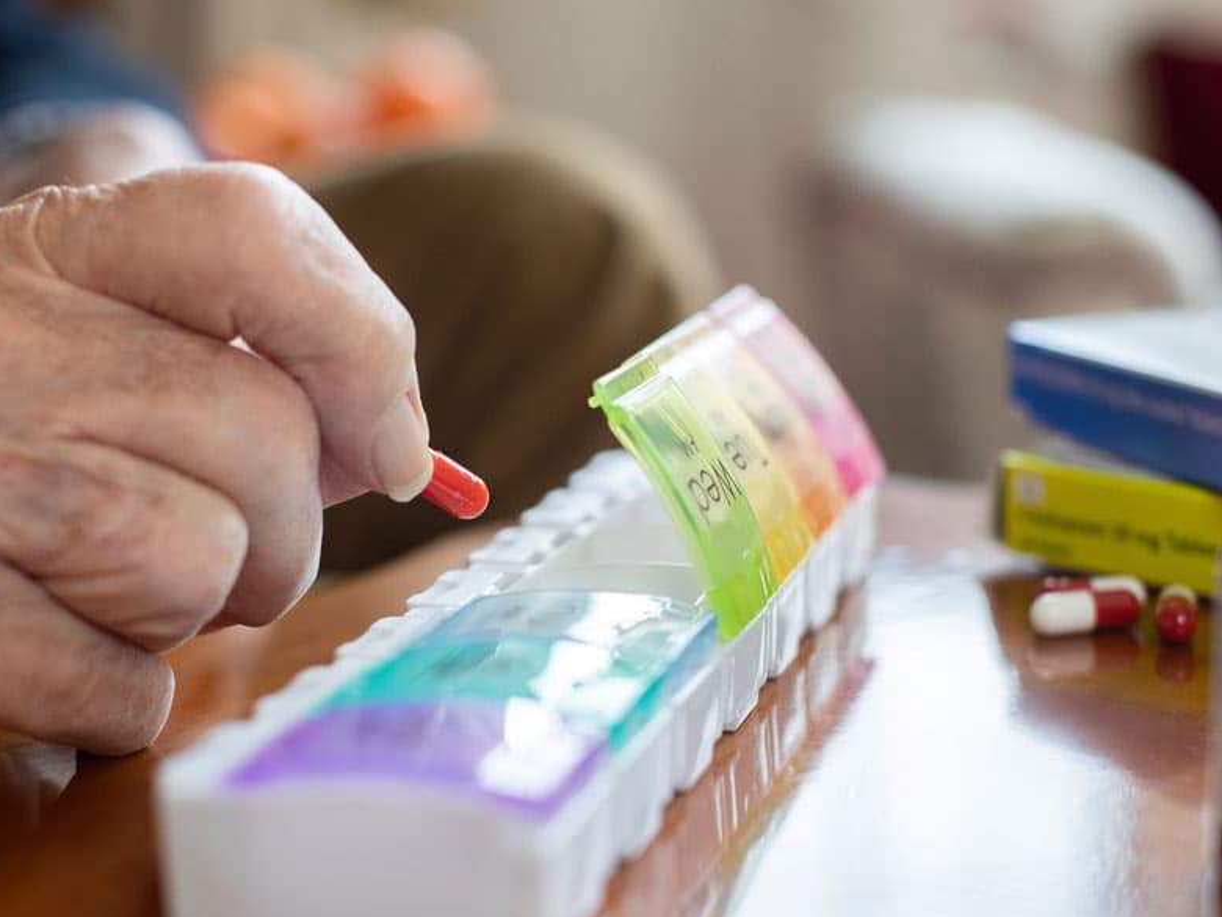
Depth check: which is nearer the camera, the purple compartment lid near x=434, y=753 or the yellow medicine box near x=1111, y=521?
It's the purple compartment lid.

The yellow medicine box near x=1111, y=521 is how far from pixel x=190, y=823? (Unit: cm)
About 29.0 cm.

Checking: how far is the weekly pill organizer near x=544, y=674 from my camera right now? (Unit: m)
It's roughly 0.506 m from the lens.

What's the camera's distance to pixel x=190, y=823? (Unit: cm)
Close to 46.4 cm.

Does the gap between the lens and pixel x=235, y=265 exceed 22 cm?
Yes

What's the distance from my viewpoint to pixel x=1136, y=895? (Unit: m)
Estimated at 0.496 m.

